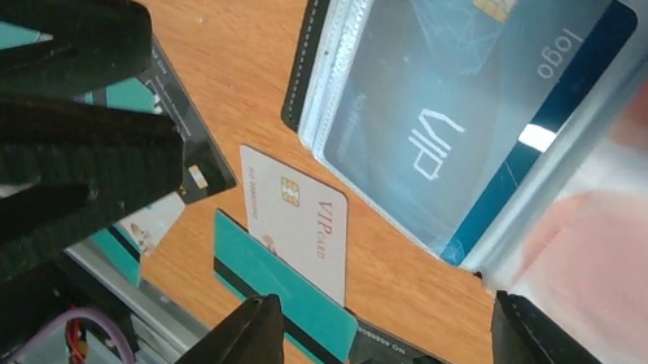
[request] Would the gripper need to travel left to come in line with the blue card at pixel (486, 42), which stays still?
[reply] no
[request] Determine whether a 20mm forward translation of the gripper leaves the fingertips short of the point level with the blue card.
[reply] yes
